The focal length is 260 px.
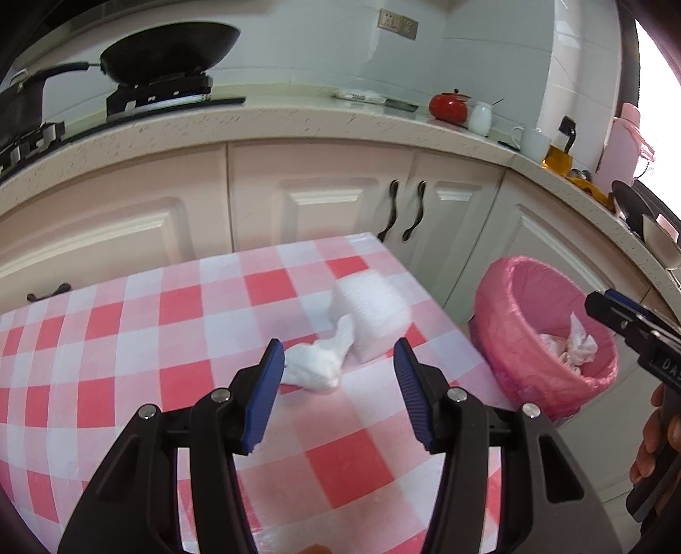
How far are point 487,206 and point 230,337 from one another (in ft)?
2.05

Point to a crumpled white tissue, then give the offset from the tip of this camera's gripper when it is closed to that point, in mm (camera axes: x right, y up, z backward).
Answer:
(316, 365), offset (-18, -31, -66)

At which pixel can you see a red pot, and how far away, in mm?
[450,106], 661 mm

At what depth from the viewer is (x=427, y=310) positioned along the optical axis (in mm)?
323

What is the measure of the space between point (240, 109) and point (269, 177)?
0.11m

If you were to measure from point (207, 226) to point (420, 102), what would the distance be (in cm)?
100.7

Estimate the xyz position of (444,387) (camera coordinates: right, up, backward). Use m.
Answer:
(0.037, -0.038, -0.083)

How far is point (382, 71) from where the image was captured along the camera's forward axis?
737 mm

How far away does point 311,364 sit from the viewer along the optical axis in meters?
0.20

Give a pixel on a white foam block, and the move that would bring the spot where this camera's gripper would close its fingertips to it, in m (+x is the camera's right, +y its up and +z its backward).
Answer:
(372, 316), offset (0.028, 0.004, -0.091)

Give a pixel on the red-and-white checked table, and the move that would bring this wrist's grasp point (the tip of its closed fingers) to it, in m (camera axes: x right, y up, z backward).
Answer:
[169, 341], offset (-0.178, -0.029, -0.099)

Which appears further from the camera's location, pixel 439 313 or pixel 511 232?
pixel 511 232

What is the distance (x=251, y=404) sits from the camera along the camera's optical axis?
75 millimetres

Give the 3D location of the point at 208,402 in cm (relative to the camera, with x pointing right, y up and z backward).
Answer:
(-4.2, -3.9, -7.0)

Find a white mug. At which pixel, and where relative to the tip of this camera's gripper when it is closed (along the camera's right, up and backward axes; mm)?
[531, 140], offset (515, 409, -355)

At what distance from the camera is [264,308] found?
0.29m

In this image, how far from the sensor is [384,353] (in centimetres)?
26.4

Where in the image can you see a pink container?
[624, 145]

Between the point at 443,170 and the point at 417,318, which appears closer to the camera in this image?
the point at 417,318

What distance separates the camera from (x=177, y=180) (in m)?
0.26

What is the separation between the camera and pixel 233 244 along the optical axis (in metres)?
0.37

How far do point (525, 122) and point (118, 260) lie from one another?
1.05 meters

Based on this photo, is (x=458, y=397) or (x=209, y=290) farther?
(x=209, y=290)
